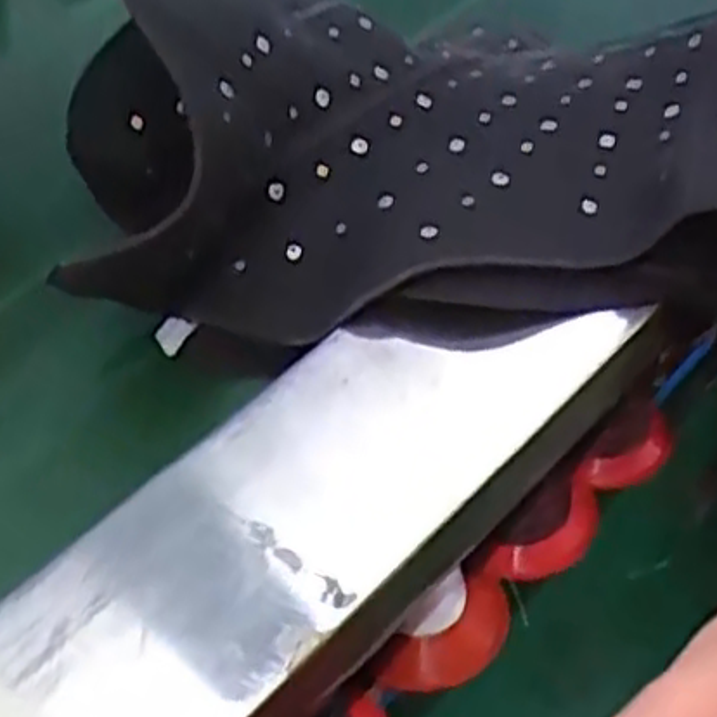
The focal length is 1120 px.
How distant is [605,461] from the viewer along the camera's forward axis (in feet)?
1.816

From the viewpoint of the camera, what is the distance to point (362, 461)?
42.0 centimetres

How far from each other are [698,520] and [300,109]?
0.731 metres

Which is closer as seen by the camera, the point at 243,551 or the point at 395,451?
the point at 243,551

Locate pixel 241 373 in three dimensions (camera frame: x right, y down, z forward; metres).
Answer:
(-0.048, 0.006, 0.466)

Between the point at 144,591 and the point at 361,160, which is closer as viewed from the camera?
the point at 144,591

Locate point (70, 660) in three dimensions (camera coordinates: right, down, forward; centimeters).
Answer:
(-8.9, 9.3, 34.8)

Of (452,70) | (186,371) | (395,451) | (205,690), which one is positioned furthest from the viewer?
(452,70)

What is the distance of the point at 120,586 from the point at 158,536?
2.2 cm

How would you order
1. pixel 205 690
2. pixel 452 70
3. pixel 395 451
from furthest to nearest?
1. pixel 452 70
2. pixel 395 451
3. pixel 205 690

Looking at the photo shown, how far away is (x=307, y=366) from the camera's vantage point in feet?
1.384

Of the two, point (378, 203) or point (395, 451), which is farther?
point (378, 203)

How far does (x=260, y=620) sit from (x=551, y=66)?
31.9 cm

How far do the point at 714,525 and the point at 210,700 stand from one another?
832mm

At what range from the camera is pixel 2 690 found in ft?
1.118

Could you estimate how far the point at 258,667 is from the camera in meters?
0.346

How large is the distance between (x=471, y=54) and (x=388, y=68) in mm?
65

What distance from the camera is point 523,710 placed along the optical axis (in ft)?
3.519

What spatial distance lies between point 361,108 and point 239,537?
21.8 cm

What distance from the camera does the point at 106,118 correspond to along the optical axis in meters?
0.485

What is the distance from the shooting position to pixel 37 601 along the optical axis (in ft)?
1.188

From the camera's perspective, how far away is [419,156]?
1.600 feet

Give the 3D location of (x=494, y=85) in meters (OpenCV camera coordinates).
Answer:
(0.065, -0.130, 0.535)
